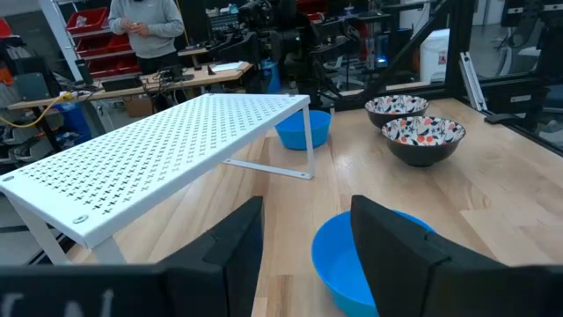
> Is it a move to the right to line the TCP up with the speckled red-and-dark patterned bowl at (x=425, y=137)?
yes
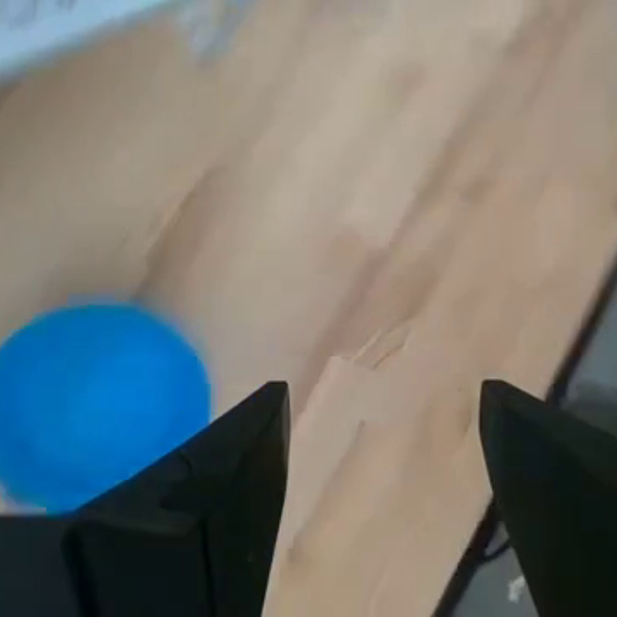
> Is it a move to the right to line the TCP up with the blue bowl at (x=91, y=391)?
no
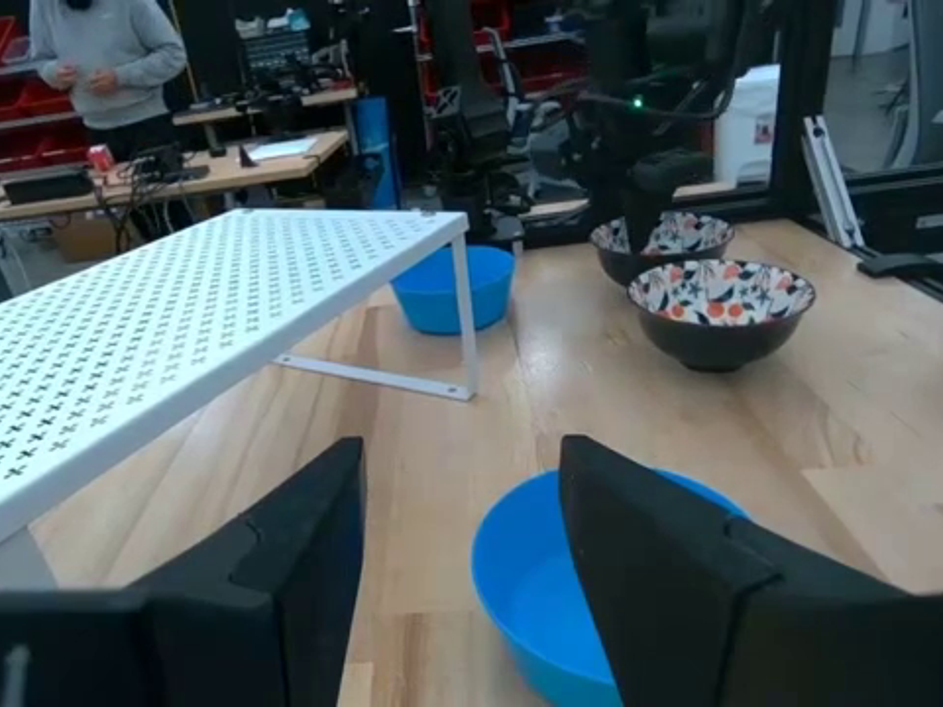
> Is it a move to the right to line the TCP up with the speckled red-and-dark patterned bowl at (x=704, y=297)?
yes
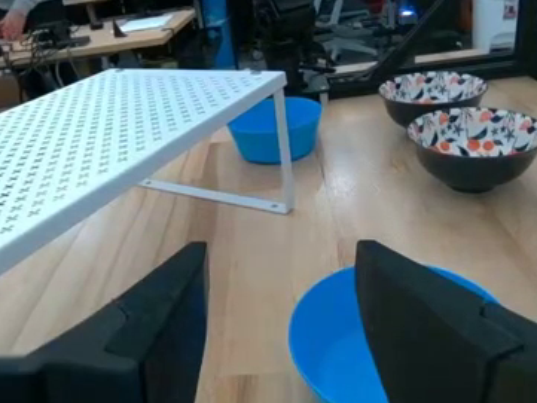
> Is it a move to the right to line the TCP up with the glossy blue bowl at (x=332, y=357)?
yes
